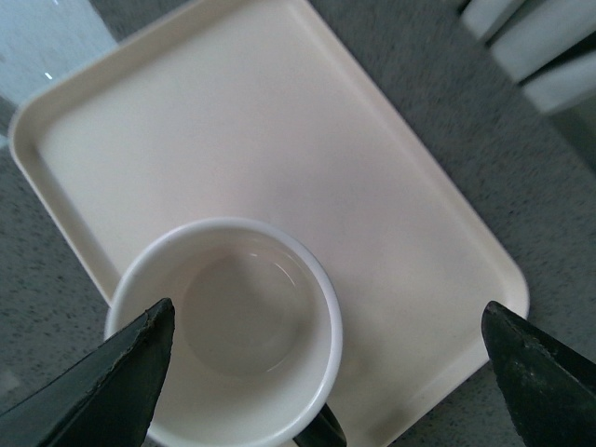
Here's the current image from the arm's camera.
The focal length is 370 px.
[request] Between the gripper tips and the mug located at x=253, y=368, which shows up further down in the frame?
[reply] The mug located at x=253, y=368.
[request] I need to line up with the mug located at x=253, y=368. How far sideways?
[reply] Left 0.036 m.
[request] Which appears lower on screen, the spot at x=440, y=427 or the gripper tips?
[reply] The spot at x=440, y=427.
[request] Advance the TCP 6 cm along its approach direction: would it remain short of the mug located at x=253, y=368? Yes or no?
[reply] Yes.
